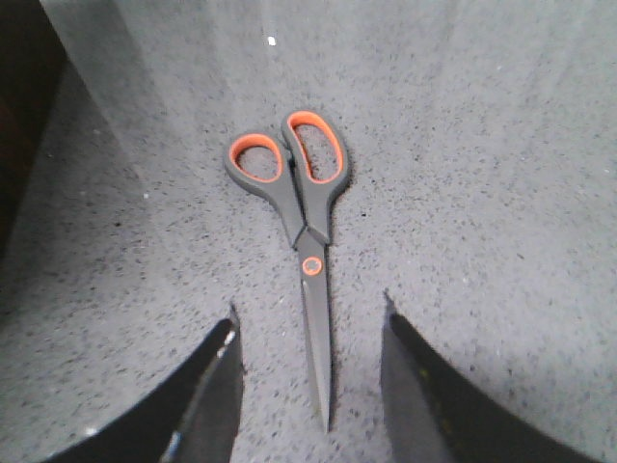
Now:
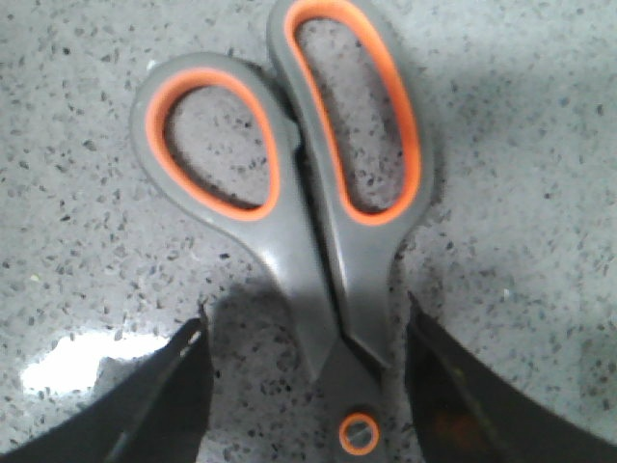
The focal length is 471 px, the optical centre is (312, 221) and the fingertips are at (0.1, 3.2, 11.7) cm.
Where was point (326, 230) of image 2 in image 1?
[301, 188]
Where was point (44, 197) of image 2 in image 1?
[195, 177]
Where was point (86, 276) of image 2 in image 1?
[210, 203]
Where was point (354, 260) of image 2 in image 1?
[312, 197]
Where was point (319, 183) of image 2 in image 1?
[298, 171]
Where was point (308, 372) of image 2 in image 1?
[290, 242]
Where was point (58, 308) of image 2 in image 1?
[198, 215]
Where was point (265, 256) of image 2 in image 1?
[274, 195]
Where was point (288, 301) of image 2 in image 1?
[282, 213]
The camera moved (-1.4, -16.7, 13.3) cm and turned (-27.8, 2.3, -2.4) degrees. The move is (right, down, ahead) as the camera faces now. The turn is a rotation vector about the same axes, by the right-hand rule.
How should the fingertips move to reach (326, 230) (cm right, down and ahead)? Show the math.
Match in image 1: (301, 188)
Lens distortion: small
With the camera's turn undone = (301, 188) rotated by (27.8, -2.3, 2.4) degrees = (285, -72)
Shift in y = -72 − 230 = -302 px
Pixels from centre = -72 − 221 = -293 px
Depth = (focal length × move down − pixels from centre × move ahead) ÷ shift = (471 × (-16.7) − (-293) × 13.3) ÷ (-302) = (-7865.7 − (-3896.9)) ÷ (-302) = -3968.8 ÷ (-302) = 13.1 cm
Right of the camera = (x − centre x) × depth ÷ focal length = (326 − 312) × 13.1 ÷ 471 = 0.4 cm
Down from the camera = (y − centre y) × depth ÷ focal length = (230 − 221) × 13.1 ÷ 471 = 0.3 cm
From the fingertips = (right, down, depth) − fingertips = (0.4, 0.3, 13.1) − (0.1, 3.2, 11.7) = (0.3, -2.9, 1.4) cm
Between the fingers? no
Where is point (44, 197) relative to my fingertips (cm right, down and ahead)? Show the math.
Match in image 1: (195, 177)
Lens distortion: small
With the camera's turn undone = (195, 177) rotated by (27.8, -2.3, 2.4) degrees = (157, -96)
Shift in y = -96 − 197 = -293 px
Pixels from centre = -96 − 221 = -317 px
Depth = (focal length × move down − pixels from centre × move ahead) ÷ shift = (471 × (-16.7) − (-317) × 13.3) ÷ (-293) = (-7865.7 − (-4216.1)) ÷ (-293) = -3649.6 ÷ (-293) = 12.5 cm
Right of the camera = (x − centre x) × depth ÷ focal length = (44 − 312) × 12.5 ÷ 471 = -7.1 cm
Down from the camera = (y − centre y) × depth ÷ focal length = (197 − 221) × 12.5 ÷ 471 = -0.6 cm
From the fingertips = (right, down, depth) − fingertips = (-7.1, -0.6, 12.5) − (0.1, 3.2, 11.7) = (-7.2, -3.8, 0.8) cm
Between the fingers? no
